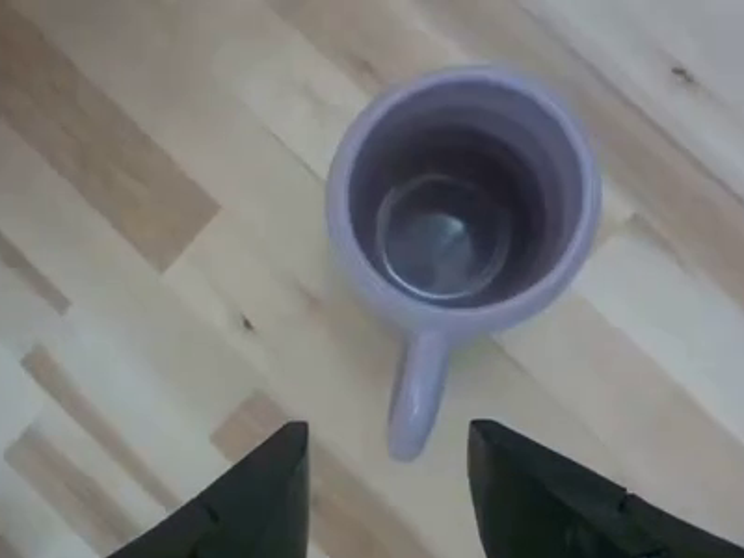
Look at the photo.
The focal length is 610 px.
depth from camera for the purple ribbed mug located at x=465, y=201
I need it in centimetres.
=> 28.3 cm.
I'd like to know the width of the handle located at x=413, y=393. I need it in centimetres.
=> 1.5 cm.
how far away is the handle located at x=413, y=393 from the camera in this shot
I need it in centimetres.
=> 19.6 cm.
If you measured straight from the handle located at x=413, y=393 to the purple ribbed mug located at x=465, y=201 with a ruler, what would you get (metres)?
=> 0.125 m.
